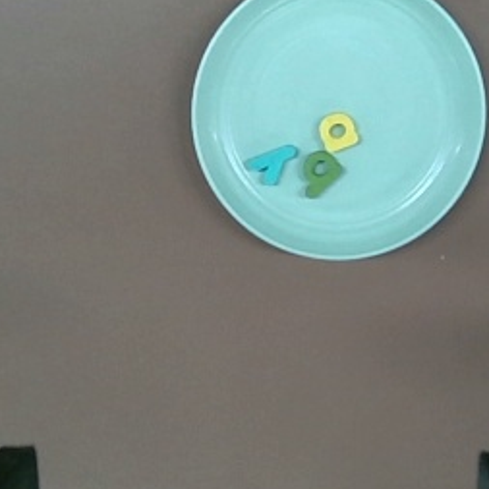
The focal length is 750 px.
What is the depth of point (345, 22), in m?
0.511
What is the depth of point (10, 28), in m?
0.521
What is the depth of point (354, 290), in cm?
55.4
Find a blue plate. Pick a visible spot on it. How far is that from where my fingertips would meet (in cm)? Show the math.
Where the fingertips would meet: at (264, 468), depth ≈ 16.4 cm
Blue plate: at (333, 39), depth ≈ 51.4 cm
Forward = object depth - fingertip depth = 51.4 - 16.4 = 35.0 cm
Right of the fingertips ≈ 2.4 cm
Down from the fingertips ≈ -16.7 cm
Total distance = √(forward² + right² + down²) = √(35.0² + 2.4² + (-16.7)²) = 38.9 cm
